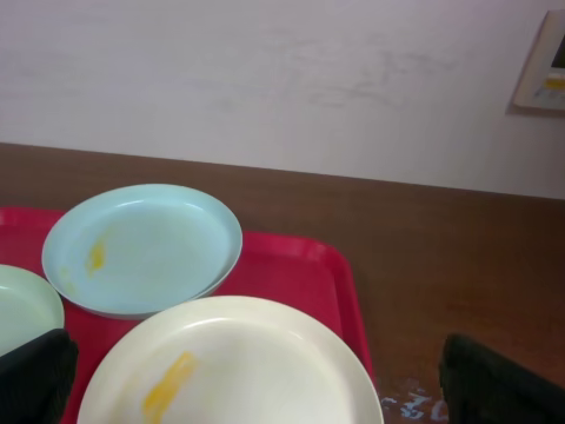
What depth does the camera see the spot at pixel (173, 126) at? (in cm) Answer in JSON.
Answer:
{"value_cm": 59.2}
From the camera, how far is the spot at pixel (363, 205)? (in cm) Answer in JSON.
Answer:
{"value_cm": 55.1}
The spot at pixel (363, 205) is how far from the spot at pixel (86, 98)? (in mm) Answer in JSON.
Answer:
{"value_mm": 450}
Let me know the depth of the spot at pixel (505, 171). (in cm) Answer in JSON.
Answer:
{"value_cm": 62.6}
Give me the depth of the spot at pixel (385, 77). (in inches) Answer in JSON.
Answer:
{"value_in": 21.8}
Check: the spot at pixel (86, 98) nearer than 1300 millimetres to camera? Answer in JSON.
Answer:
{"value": true}
